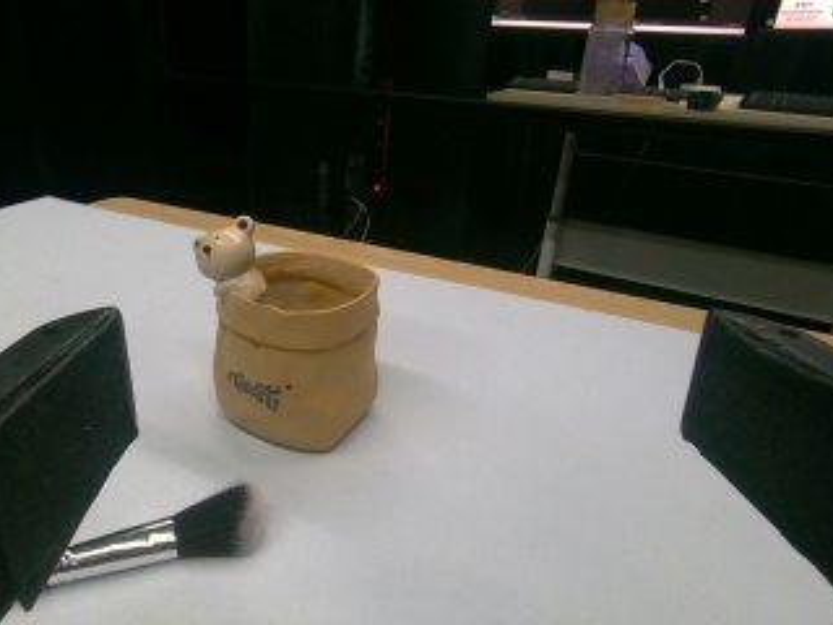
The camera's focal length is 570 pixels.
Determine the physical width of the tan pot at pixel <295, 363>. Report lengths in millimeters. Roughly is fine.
About 75 millimetres, judging by the image.
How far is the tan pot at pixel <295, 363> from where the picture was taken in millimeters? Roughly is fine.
Close to 250 millimetres.
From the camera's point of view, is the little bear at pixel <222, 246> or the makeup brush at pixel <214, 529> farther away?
The little bear sits farther back.
